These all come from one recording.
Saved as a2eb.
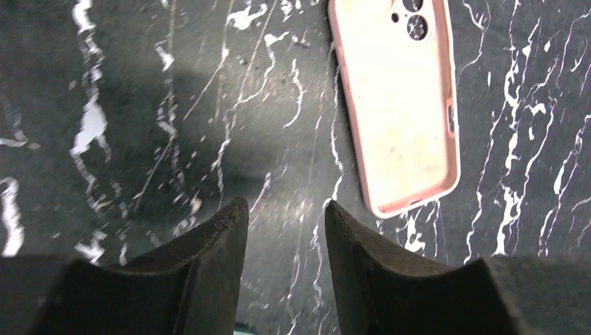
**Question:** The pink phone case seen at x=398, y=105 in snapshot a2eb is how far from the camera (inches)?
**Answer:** It's roughly 7.9 inches from the lens.

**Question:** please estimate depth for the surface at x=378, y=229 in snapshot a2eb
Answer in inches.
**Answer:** The depth is 8.8 inches.

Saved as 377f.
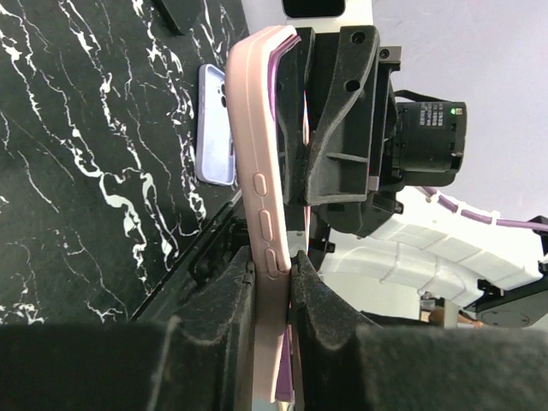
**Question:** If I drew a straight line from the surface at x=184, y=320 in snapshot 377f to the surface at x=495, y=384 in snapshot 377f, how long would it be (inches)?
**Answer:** My estimate is 2.3 inches.

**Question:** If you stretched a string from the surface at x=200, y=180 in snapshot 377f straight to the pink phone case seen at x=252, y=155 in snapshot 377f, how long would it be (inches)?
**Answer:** Around 14.8 inches, point to point.

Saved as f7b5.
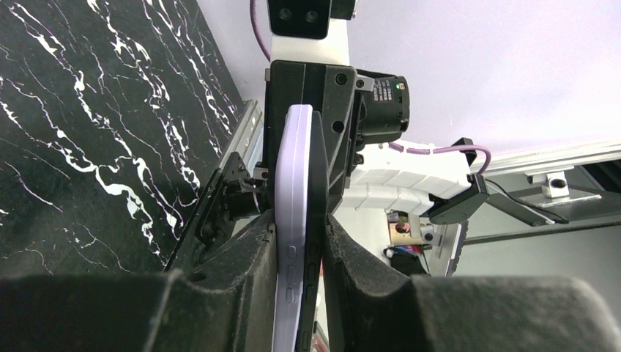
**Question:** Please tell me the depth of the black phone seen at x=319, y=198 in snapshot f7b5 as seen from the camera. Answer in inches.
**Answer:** The black phone seen at x=319, y=198 in snapshot f7b5 sits about 4.9 inches away.

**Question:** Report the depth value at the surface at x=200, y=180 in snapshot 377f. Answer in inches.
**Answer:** It's about 18.6 inches away.

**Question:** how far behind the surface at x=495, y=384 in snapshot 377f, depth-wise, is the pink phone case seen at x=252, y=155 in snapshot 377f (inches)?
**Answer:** The pink phone case seen at x=252, y=155 in snapshot 377f sits 3.0 inches further back.

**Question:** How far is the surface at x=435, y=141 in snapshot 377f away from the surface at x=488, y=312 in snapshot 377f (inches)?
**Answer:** I'd say 10.3 inches.

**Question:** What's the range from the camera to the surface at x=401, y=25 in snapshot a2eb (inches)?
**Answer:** Estimated at 7.4 inches.

